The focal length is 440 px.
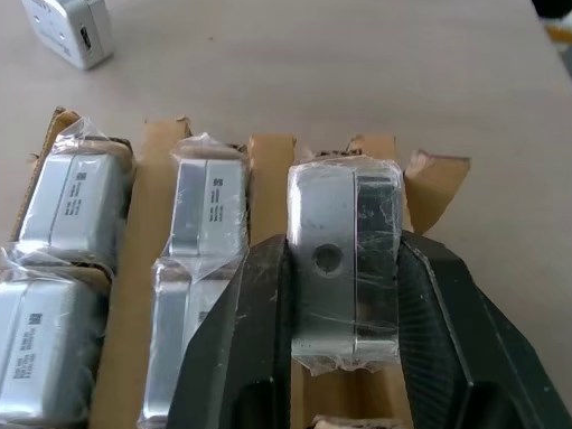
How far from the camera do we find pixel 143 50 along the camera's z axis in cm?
24.8

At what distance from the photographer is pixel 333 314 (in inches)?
3.49

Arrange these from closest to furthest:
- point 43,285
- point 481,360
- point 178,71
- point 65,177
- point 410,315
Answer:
point 481,360
point 410,315
point 43,285
point 65,177
point 178,71

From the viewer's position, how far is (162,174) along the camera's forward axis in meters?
0.163

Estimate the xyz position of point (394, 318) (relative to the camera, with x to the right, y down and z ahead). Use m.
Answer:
(0.022, 0.021, 0.088)

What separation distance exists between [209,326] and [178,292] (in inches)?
2.47

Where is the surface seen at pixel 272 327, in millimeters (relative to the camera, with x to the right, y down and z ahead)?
(-2, 17, 65)

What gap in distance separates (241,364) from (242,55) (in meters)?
0.224

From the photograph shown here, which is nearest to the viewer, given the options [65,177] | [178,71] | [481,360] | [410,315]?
[481,360]

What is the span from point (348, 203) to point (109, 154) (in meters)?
0.100

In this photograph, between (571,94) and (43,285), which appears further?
(571,94)

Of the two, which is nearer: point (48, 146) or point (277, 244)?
point (277, 244)

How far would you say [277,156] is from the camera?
173mm

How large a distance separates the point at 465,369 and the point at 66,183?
0.134 m

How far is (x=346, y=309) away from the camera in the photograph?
0.088 metres

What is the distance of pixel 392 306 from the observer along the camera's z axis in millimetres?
88

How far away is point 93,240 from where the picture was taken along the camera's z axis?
0.137 meters

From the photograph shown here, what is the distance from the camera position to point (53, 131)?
6.71 inches

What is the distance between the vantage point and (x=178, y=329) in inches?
4.83

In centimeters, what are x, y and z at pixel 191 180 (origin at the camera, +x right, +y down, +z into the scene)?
(-3.2, -1.1, 15.0)

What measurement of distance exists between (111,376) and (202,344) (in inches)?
2.93

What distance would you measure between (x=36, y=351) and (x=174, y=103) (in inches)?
5.75

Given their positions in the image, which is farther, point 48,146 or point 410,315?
point 48,146
